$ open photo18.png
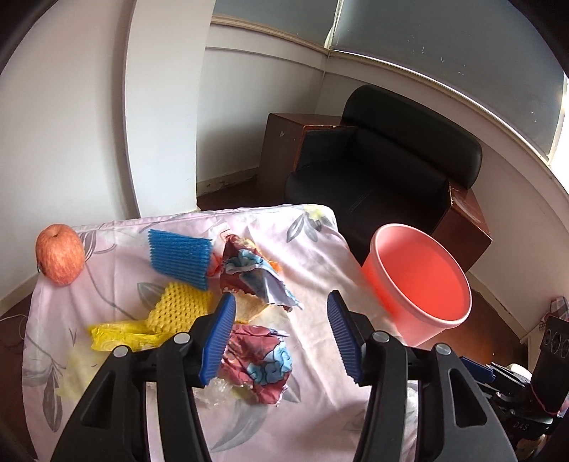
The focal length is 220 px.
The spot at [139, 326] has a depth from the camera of 16.8 centimetres.
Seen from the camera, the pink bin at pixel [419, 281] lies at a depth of 40.0 centimetres.
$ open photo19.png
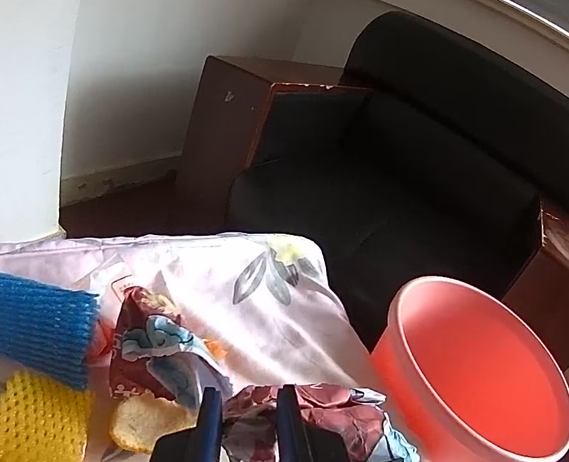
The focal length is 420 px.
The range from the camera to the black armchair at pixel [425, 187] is 105.6 centimetres.
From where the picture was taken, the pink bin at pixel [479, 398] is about 42.5 centimetres away.
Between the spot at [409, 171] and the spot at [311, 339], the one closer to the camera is the spot at [311, 339].
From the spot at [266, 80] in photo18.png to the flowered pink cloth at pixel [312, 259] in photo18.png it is 113.4 centimetres.
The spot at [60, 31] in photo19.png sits 62.9 centimetres from the camera.
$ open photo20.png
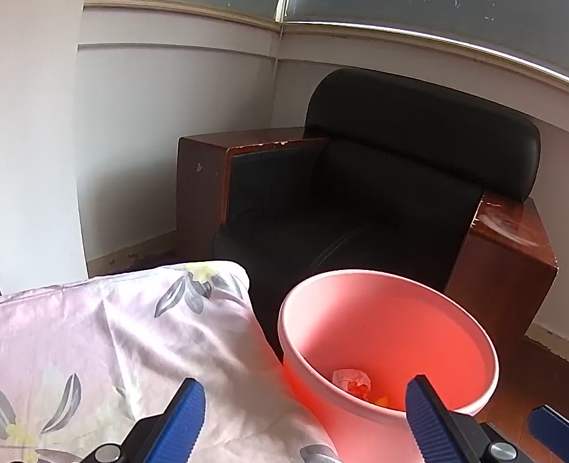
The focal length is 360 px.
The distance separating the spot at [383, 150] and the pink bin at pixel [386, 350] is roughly 81.9 centimetres.
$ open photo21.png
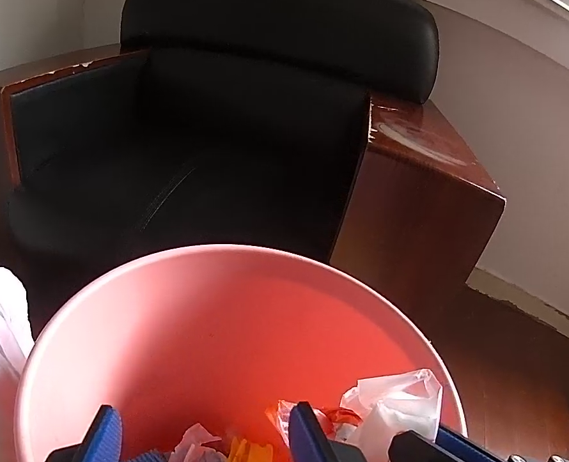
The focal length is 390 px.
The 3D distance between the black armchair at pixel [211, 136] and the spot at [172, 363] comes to 69.2 centimetres.
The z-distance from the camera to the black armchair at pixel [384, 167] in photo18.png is 94.4 centimetres.
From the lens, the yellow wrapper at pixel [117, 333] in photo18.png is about 15.0 centimetres away.
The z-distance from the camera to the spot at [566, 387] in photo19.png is 33.7 centimetres.
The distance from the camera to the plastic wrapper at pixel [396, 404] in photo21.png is 14.1 centimetres.
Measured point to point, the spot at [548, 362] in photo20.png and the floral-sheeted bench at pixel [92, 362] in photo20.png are 145.8 centimetres apart.
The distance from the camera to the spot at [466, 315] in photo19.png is 43.0 centimetres.
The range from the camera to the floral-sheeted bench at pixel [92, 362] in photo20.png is 27.7 centimetres.
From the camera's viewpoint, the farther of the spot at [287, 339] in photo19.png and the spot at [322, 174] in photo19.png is the spot at [322, 174] in photo19.png.
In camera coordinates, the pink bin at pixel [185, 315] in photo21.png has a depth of 25.5 centimetres.
